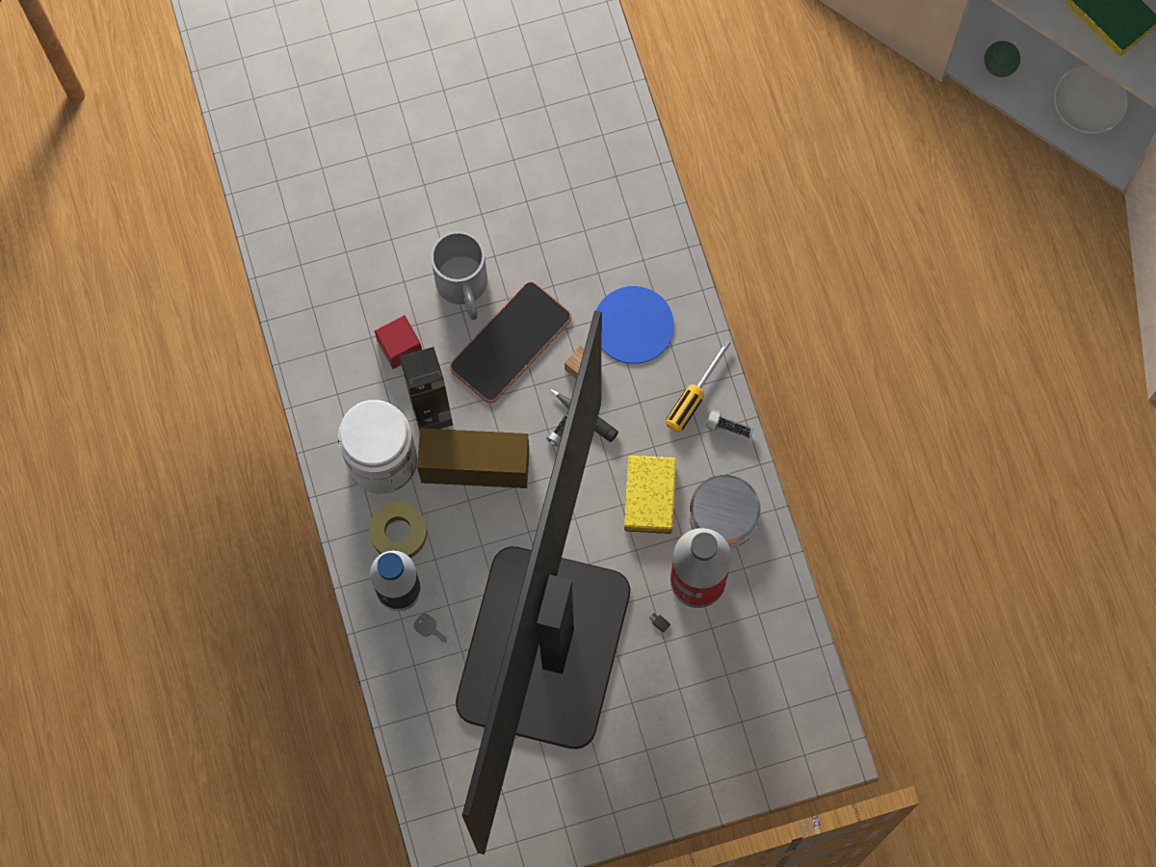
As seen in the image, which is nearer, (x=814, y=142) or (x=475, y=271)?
(x=475, y=271)

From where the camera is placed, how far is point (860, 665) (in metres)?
3.586

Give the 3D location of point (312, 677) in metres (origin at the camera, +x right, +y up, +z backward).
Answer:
(-0.391, -0.360, -3.587)

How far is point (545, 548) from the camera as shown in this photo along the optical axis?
2514 mm

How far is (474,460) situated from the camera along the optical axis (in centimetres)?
288.4

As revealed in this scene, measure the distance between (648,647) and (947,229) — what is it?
115.9cm

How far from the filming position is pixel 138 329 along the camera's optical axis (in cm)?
373.9

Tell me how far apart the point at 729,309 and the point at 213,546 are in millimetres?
864

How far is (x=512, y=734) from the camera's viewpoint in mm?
2663

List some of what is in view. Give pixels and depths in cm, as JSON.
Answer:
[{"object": "key", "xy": [428, 626], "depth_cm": 289.9}, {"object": "bolt", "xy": [726, 424], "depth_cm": 295.0}]

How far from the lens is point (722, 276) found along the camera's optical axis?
3.756m

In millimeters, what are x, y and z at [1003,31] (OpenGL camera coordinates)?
(674, 638, -3855)

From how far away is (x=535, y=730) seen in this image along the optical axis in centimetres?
285.7

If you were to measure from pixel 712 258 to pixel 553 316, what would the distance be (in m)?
0.810

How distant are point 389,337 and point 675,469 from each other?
38.3 centimetres

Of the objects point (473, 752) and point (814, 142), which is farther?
point (814, 142)

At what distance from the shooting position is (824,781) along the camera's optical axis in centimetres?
284.8
